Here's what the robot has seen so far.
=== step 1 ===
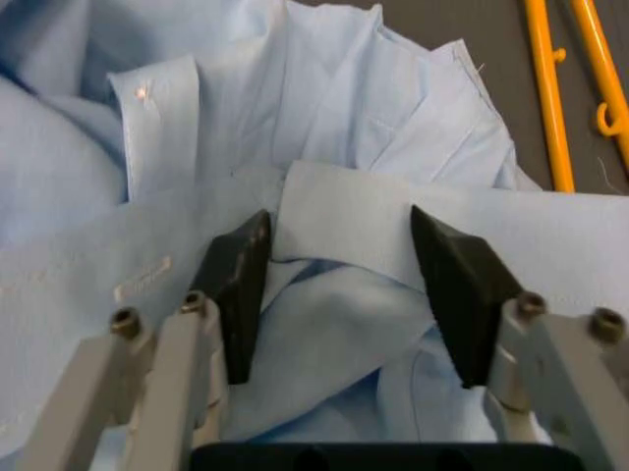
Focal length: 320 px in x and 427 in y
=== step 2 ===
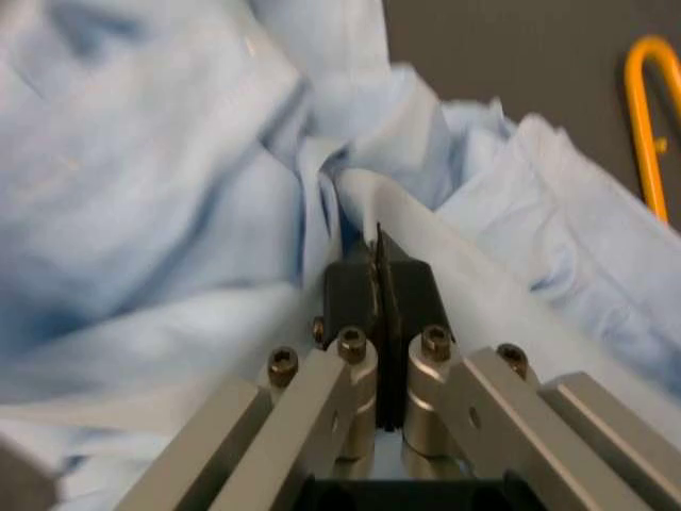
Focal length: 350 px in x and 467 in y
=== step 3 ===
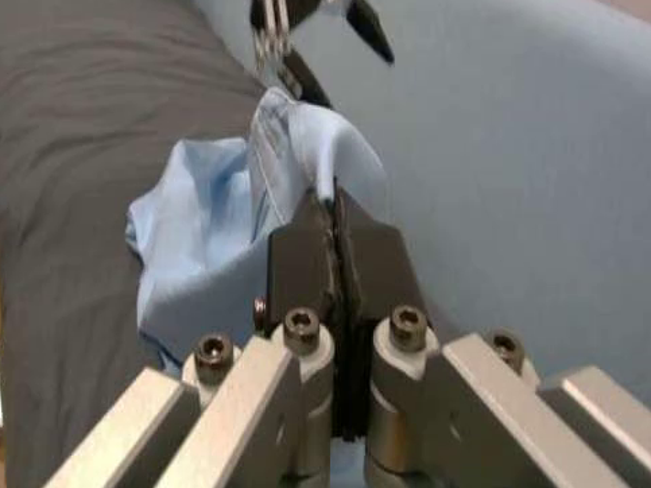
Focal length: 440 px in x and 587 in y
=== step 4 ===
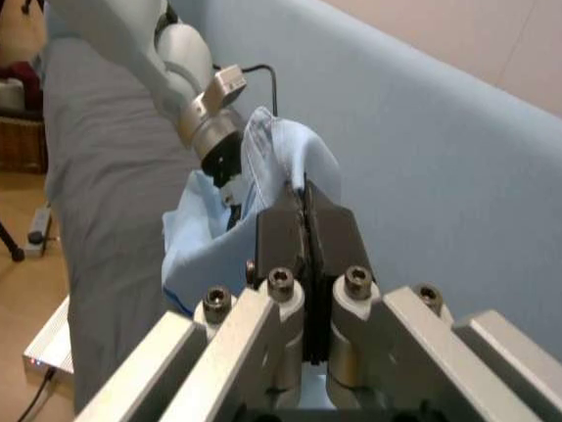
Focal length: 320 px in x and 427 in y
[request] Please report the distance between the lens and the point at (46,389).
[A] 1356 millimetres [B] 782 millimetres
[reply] B
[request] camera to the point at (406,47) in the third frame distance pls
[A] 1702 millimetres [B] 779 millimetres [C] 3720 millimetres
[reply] B
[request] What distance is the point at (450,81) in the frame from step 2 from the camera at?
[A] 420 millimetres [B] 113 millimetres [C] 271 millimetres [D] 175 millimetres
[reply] C
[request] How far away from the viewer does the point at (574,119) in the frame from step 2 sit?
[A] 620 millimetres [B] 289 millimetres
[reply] B
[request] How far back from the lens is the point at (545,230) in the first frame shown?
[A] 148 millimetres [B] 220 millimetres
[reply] A
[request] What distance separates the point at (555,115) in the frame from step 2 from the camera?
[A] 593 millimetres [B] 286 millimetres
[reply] B
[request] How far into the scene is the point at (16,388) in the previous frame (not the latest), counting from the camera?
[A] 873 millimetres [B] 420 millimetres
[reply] B
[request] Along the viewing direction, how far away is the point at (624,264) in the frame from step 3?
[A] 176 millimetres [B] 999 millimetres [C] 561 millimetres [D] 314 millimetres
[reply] C
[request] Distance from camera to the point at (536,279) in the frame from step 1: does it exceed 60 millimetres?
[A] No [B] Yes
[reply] B
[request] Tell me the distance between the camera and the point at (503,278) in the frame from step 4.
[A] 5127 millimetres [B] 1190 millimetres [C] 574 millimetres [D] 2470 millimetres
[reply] C
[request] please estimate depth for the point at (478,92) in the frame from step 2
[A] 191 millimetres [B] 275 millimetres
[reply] B
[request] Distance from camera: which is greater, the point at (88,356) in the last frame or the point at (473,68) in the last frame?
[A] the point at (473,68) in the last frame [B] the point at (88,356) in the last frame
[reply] A
